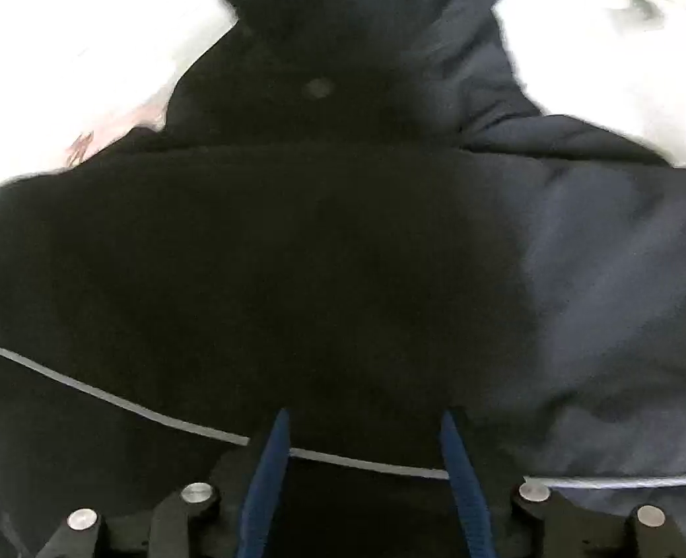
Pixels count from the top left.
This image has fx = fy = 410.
<question>Work out how far the point at 646,444 is from the camera's viewpoint.</question>
<answer>9.6 cm</answer>
<question>From the camera, how far is the point at 313,541?</question>
<answer>10.3 cm</answer>
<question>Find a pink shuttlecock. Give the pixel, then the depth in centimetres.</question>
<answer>No pink shuttlecock in view, so I can't say.</answer>
<question>how far apart the large black hooded jacket at 341,240 and the point at 622,468</question>
<answer>12.2 cm</answer>
